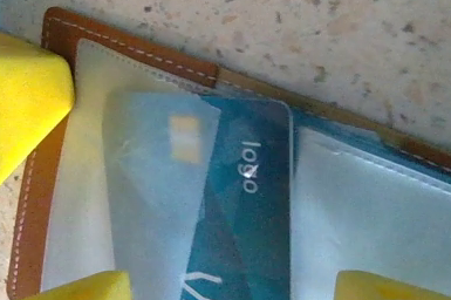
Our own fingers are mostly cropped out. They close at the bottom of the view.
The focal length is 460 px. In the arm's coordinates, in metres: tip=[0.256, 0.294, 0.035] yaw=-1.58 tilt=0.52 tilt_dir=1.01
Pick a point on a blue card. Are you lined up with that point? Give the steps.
Blue card: at (236, 236)
Spot straight below the gripper: (268, 252)
Gap right in the picture ~ -0.009 m
Gap up in the picture ~ 0.002 m
Picture right, in the arm's axes = (cos(yaw), sin(yaw)) = (cos(-1.58), sin(-1.58)) = (-0.009, -1.000)
Picture up, in the arm's axes = (-sin(yaw), cos(yaw)) = (1.000, -0.009)
Move = gap right * picture right + gap up * picture up = -0.009 * (-0.009, -1.000) + 0.002 * (1.000, -0.009) = (0.002, 0.009) m
New position = tip + move = (0.256, 0.294) + (0.002, 0.009) = (0.258, 0.303) m
Length of the move = sqrt(0.002**2 + 0.009**2) = 0.009 m
Lined up (within 0.02 m)? 0.009 < 0.02, so yes
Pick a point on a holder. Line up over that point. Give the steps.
Holder: at (31, 212)
Spot straight below the gripper: (268, 252)
Gap right in the picture ~ -0.087 m
Gap up in the picture ~ -0.007 m (as if seen from straight overhead; perspective puts the point's pixel above the landing spot)
Picture right, in the arm's axes = (cos(yaw), sin(yaw)) = (cos(-1.58), sin(-1.58)) = (-0.009, -1.000)
Picture up, in the arm's axes = (-sin(yaw), cos(yaw)) = (1.000, -0.009)
Move = gap right * picture right + gap up * picture up = -0.087 * (-0.009, -1.000) + (-0.007) * (1.000, -0.009) = (-0.006, 0.087) m
New position = tip + move = (0.256, 0.294) + (-0.006, 0.087) = (0.250, 0.381) m
Length of the move = sqrt((-0.006)**2 + 0.087**2) = 0.087 m
Lined up to begin with (within 0.02 m)? 0.087 >= 0.02, so no
